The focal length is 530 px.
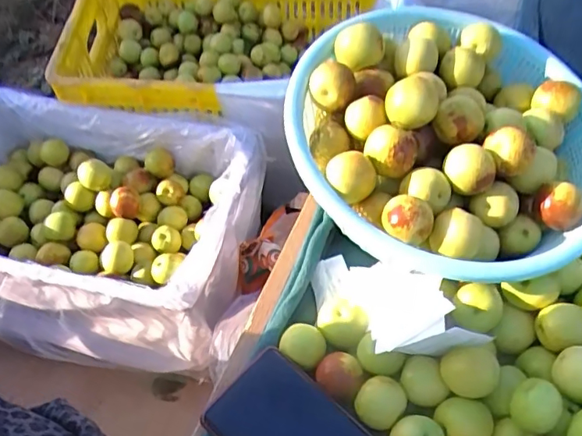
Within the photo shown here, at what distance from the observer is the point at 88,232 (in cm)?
73.0

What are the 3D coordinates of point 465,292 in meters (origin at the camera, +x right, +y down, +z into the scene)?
(0.129, 0.055, 0.386)

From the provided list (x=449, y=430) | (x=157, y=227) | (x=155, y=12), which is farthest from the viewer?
(x=155, y=12)

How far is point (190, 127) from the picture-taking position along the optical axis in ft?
2.39

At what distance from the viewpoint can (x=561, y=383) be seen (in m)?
0.35

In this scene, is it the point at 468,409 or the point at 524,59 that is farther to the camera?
the point at 524,59

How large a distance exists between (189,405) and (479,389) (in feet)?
1.64

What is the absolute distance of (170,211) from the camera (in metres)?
0.74

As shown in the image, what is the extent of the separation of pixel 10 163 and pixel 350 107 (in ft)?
1.91

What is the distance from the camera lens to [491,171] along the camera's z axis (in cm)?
38.0

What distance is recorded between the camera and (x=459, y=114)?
1.321 ft

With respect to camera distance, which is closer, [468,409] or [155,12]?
[468,409]

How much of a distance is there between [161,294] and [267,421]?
25.7 cm

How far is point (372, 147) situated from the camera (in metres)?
0.40

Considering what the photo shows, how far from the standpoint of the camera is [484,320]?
37.8 cm

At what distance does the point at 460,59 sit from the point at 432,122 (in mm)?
76

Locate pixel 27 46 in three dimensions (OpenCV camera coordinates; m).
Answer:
(-0.582, -0.377, 1.188)

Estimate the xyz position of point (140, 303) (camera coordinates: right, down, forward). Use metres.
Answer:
(-0.167, 0.094, 0.578)

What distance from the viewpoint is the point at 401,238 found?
36.7 centimetres

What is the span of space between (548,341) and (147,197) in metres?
0.55

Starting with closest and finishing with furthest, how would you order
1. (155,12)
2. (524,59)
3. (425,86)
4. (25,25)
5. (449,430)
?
1. (449,430)
2. (425,86)
3. (524,59)
4. (155,12)
5. (25,25)

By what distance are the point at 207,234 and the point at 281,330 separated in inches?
10.47

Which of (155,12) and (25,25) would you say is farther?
(25,25)
